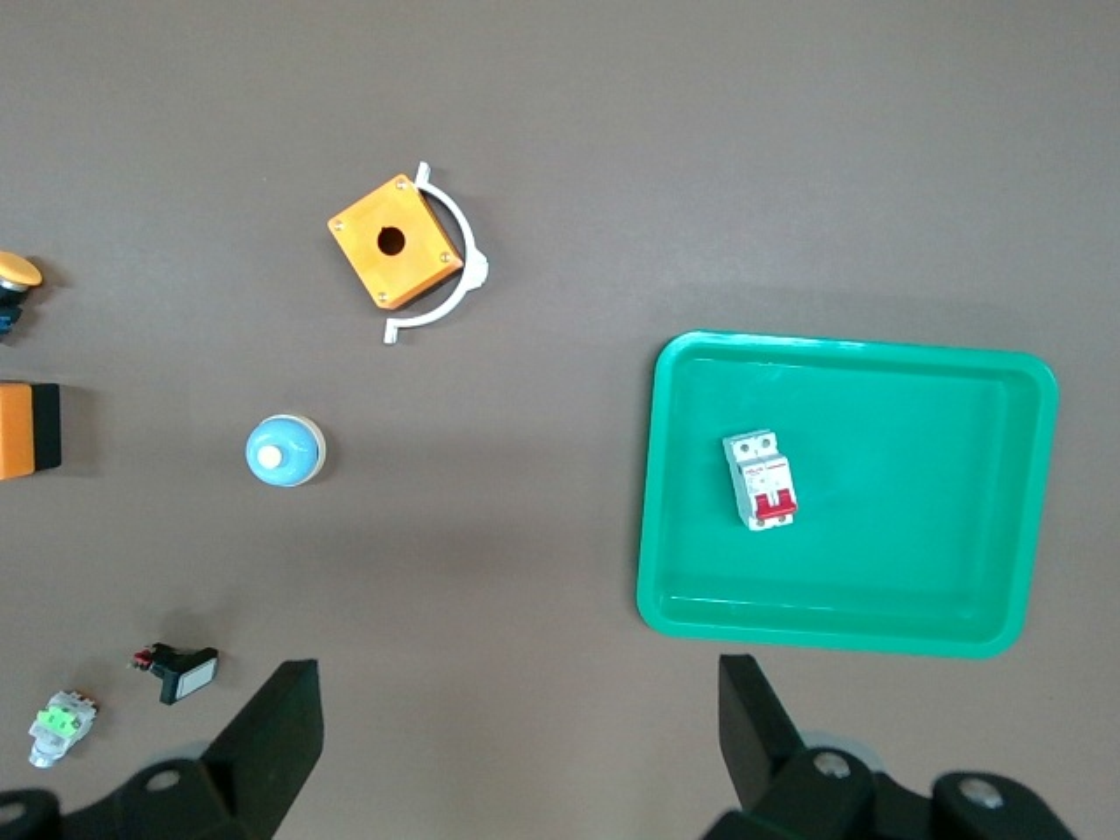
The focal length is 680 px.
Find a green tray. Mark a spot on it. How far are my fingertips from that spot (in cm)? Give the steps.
Where the fingertips would meet: at (519, 669), depth ≈ 16.4 cm
Green tray: at (916, 447), depth ≈ 57.9 cm
Forward = object depth - fingertip depth = 57.9 - 16.4 = 41.5 cm
Right of the fingertips ≈ 31.3 cm
Down from the fingertips ≈ -3.9 cm
Total distance = √(forward² + right² + down²) = √(41.5² + 31.3² + (-3.9)²) = 52.1 cm
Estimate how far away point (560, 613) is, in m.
0.61
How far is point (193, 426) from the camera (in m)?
0.60
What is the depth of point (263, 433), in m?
0.57
